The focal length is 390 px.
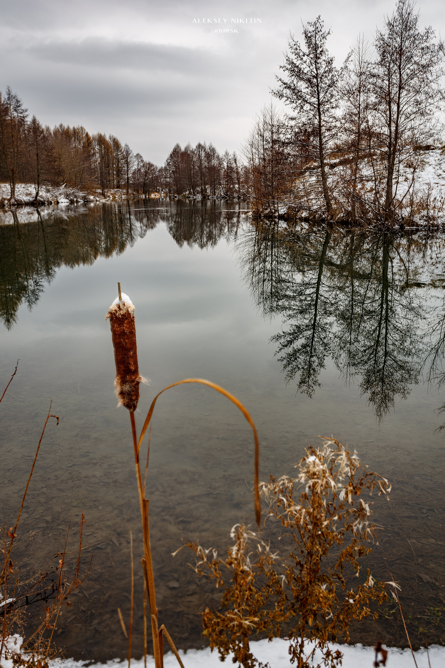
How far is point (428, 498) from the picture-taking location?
9.80 feet

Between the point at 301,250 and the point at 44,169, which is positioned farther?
the point at 44,169

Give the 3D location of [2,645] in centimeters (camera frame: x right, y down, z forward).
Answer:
(-83, 118, 147)

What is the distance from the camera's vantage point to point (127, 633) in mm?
2223

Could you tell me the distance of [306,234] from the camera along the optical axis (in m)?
18.9

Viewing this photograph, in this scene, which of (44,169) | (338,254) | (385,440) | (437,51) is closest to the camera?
(385,440)

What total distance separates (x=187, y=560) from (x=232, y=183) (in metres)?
72.8

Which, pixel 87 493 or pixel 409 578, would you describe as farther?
pixel 87 493

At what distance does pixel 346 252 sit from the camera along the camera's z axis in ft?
44.3

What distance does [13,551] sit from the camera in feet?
8.36

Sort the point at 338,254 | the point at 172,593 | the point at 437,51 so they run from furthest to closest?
the point at 437,51, the point at 338,254, the point at 172,593

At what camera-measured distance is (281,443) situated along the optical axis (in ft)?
12.2

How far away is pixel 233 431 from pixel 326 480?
2647 millimetres

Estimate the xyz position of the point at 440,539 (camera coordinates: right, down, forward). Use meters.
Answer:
(1.47, 1.38, 2.62)

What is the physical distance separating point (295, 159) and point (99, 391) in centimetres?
2068

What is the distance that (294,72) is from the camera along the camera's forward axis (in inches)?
810

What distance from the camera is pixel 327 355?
602cm

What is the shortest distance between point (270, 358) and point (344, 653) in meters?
4.31

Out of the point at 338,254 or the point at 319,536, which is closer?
the point at 319,536

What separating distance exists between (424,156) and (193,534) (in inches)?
1127

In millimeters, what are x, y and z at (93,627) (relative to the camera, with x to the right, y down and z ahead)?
(-684, 1561, 2070)

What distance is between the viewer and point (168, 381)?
5207 mm

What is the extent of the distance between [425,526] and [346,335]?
427cm
